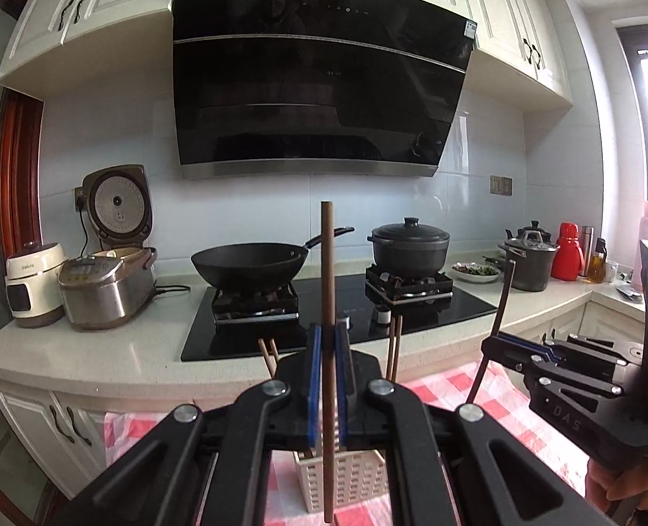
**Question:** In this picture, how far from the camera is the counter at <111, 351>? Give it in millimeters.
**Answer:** 500 millimeters

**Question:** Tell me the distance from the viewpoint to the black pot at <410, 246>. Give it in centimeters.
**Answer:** 74 centimeters

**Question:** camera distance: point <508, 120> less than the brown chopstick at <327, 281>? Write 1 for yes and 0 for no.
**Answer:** 0

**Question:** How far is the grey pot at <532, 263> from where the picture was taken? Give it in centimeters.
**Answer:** 78 centimeters

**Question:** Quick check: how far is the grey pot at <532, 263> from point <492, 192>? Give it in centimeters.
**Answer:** 59 centimeters

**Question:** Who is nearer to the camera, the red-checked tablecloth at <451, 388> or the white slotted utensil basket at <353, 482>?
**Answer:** the white slotted utensil basket

